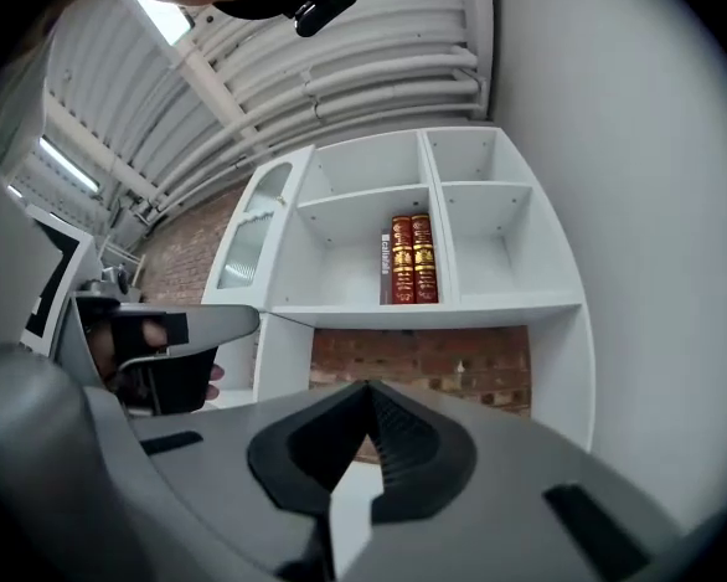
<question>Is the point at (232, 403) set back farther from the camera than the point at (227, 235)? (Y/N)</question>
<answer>N</answer>
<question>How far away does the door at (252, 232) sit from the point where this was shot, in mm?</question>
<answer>538 mm</answer>
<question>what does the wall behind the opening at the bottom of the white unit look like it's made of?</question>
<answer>It looks like it's made of reddish-brown brick.</answer>
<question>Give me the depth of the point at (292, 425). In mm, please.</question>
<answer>63 mm</answer>
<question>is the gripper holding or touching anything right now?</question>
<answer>No, there's nothing visible between the gripper's jaws.</answer>
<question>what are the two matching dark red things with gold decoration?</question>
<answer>They're two thick books standing upright with their spines facing out.</answer>
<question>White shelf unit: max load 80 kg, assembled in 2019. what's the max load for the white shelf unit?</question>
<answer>80 kg</answer>
